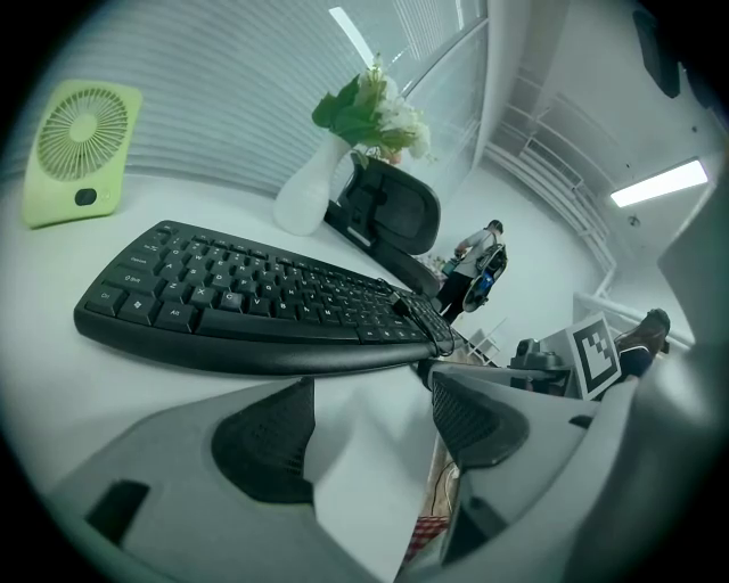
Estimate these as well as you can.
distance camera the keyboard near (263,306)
9.6 cm

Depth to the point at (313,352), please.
11.2 cm

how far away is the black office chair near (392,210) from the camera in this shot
38.8 cm

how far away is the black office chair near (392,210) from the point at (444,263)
194.6 cm

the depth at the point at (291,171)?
44.5 cm

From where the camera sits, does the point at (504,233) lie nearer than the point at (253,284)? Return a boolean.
False

